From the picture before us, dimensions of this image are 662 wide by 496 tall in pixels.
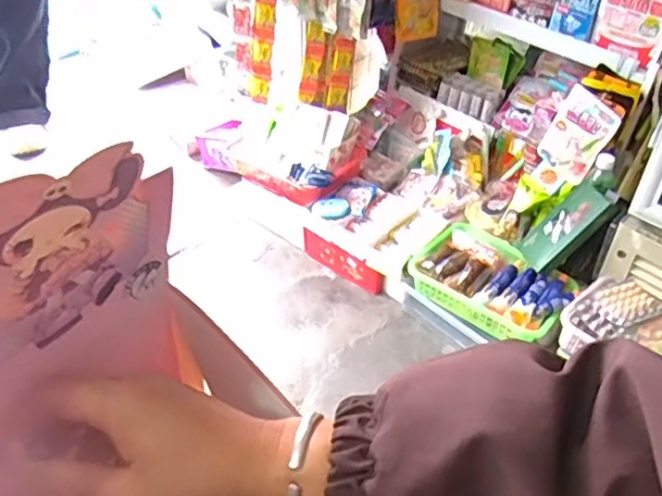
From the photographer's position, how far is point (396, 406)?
29.5 cm

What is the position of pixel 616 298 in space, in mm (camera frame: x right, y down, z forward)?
(477, 84, 1050)

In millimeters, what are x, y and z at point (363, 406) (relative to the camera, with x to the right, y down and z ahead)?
(17, 81, 330)

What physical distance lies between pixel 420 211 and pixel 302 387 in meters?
0.432

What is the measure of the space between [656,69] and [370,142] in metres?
0.621

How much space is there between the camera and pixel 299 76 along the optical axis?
1365 millimetres

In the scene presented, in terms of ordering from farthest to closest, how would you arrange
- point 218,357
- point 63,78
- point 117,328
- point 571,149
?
point 63,78, point 571,149, point 218,357, point 117,328

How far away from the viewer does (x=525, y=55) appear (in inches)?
55.66

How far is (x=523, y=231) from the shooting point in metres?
1.200

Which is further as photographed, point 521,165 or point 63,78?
point 63,78

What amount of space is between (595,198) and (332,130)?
1.722 feet

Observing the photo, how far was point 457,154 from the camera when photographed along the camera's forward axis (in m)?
1.412

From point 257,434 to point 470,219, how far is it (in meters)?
1.009

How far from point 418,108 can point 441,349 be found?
60.0 cm

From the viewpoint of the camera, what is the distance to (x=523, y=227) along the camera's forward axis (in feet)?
3.929

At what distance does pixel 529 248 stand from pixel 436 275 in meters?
0.186

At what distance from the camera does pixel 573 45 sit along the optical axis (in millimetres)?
1230

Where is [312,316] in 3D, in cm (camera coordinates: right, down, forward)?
(-3.5, 13.5, 126.8)

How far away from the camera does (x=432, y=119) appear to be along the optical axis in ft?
4.892

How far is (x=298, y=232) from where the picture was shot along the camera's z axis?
1.329 metres

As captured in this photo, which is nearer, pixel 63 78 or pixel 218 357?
pixel 218 357

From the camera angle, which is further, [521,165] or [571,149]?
[521,165]

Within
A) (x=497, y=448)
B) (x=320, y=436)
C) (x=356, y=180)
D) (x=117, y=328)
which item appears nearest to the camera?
(x=497, y=448)
